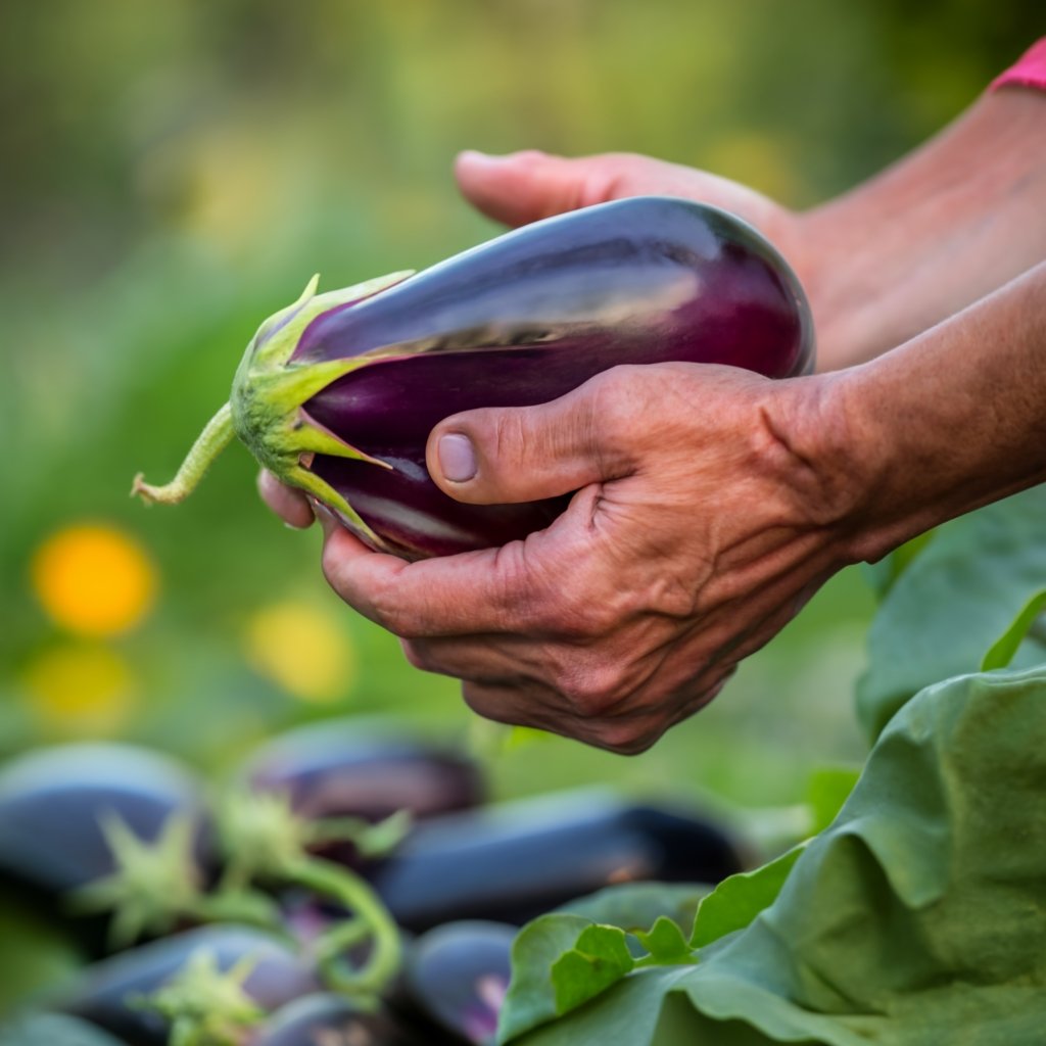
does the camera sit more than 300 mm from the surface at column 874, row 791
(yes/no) Yes.
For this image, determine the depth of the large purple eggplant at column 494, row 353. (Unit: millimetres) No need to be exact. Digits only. 672
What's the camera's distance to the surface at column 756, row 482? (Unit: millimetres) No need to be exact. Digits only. 665
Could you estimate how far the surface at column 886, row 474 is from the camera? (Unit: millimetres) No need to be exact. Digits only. 659
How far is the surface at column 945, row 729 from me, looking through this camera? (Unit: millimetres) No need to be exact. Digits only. 622
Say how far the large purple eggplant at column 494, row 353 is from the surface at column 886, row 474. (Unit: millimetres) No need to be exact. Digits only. 109
